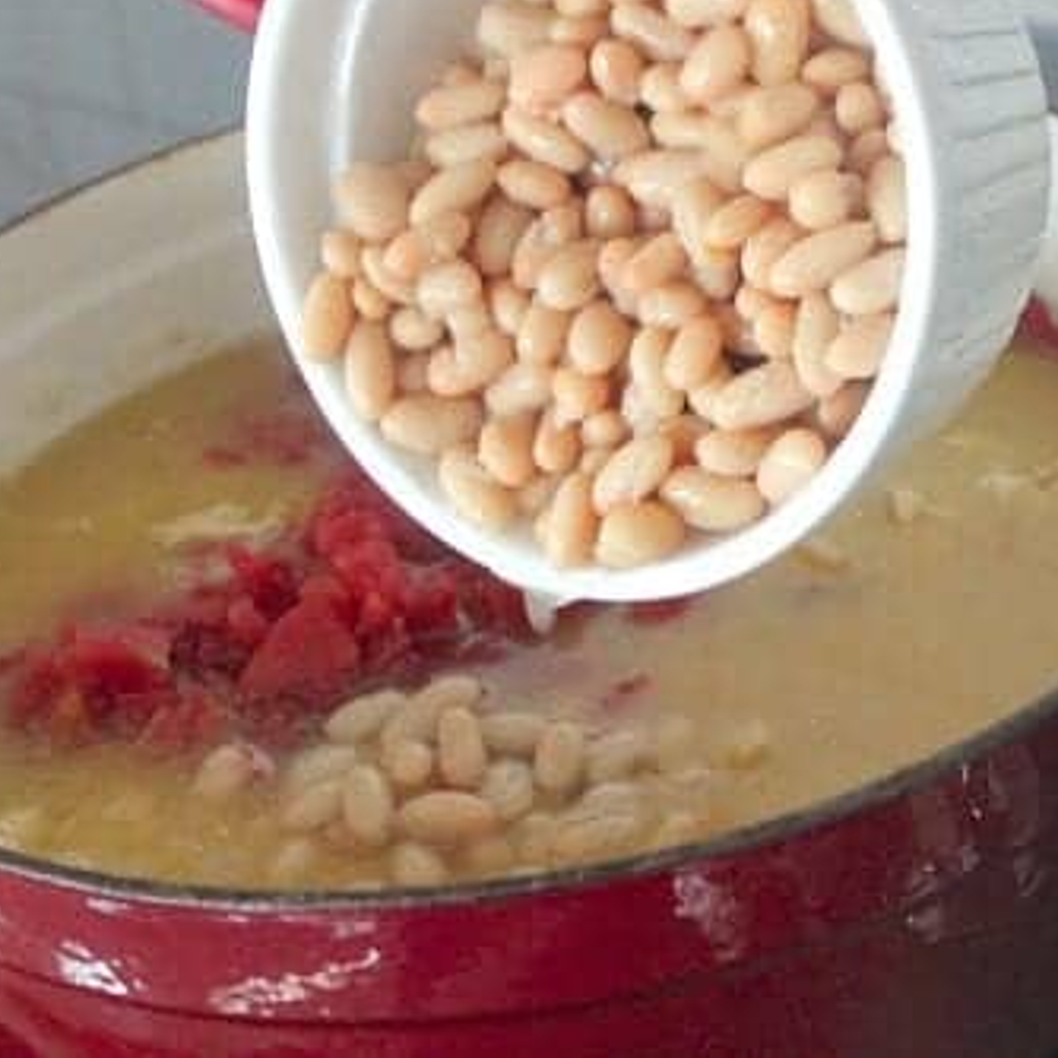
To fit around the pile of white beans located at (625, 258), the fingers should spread 3.4 inches.
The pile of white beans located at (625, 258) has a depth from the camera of 27.3 inches.
